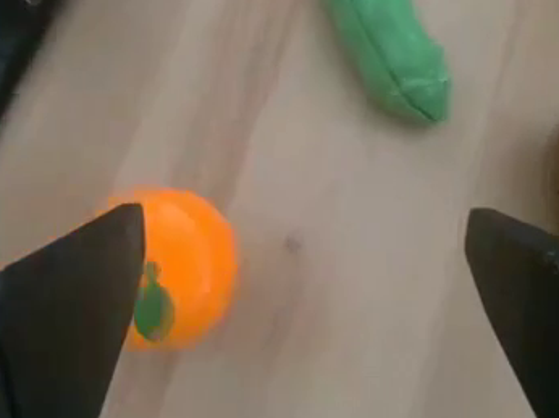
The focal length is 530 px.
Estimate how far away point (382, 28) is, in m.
0.208
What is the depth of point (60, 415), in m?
0.073
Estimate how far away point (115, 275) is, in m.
0.090
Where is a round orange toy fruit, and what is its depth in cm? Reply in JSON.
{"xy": [189, 273], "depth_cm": 15.9}
